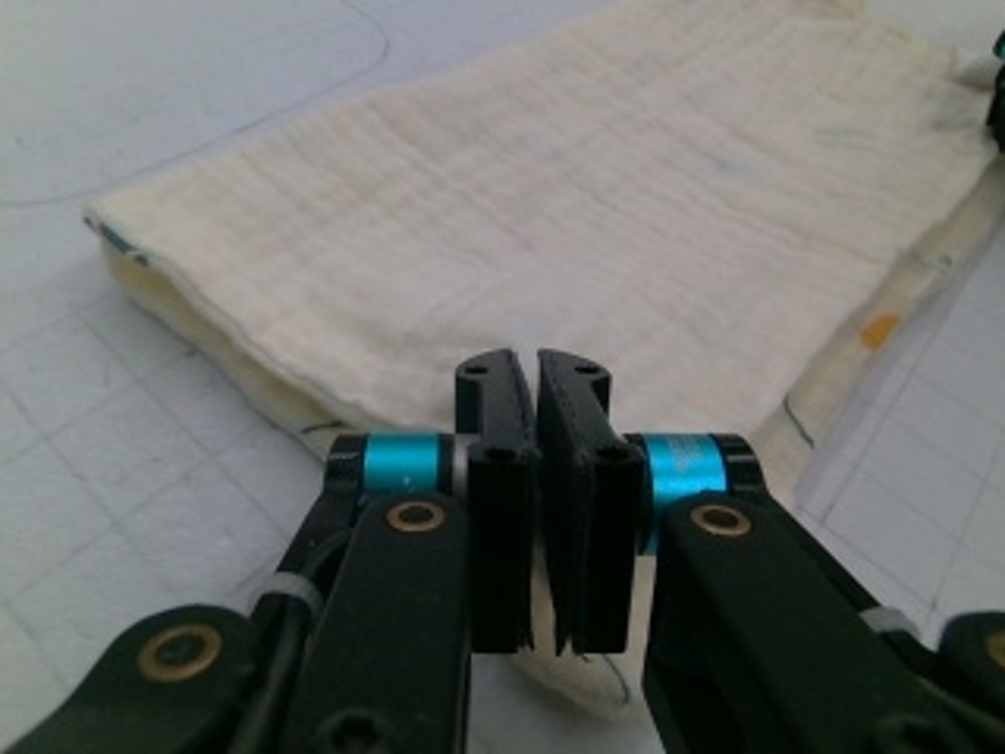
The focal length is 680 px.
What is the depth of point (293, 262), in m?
0.16
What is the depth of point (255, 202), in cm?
16.8
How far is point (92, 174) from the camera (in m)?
0.17
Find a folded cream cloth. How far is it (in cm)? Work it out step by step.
Pixel: (610, 205)
Opposite edges: (155, 179), (958, 266)
Size in pixels = √((958 − 155)² + (266 − 179)²) = 808 px
Actual size ≈ 22.6 cm
Distance = focal length × actual size / size in pixels = 680 × 22.6 / 808 = 19.0 cm
